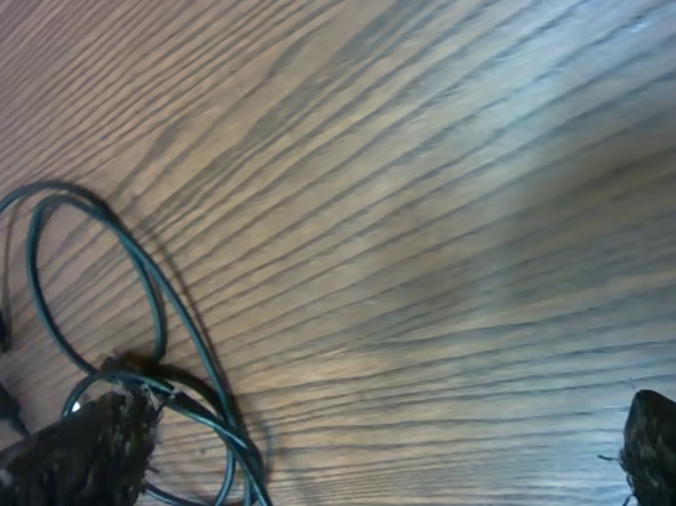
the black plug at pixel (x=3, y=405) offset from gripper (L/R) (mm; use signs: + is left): +256
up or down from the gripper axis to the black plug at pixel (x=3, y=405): down
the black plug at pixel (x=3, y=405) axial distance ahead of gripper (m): 0.16
